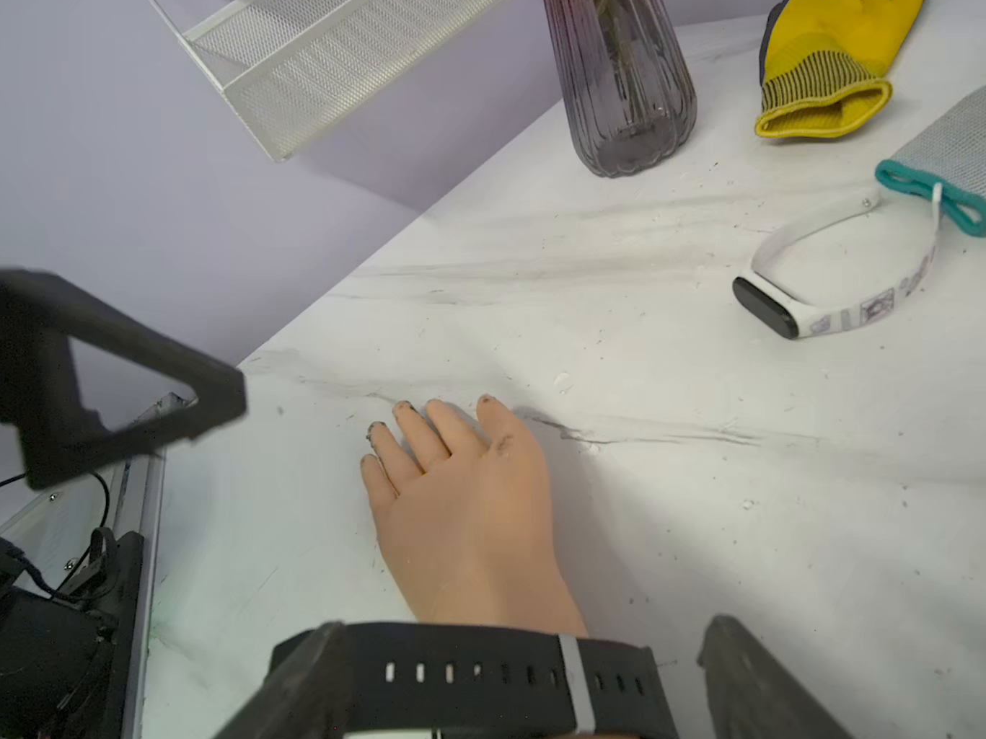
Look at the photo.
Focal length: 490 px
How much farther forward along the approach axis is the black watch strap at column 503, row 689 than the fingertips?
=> Something like 8 millimetres.
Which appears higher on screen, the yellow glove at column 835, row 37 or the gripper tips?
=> The yellow glove at column 835, row 37 is higher in the image.
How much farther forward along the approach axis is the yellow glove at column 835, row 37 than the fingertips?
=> Something like 347 millimetres.
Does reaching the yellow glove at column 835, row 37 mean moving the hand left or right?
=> I'm going with right.
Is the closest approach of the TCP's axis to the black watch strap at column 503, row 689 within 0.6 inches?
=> no
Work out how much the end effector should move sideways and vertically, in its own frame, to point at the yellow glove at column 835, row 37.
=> It's 221 millimetres to the right and 131 millimetres up in the gripper's frame.
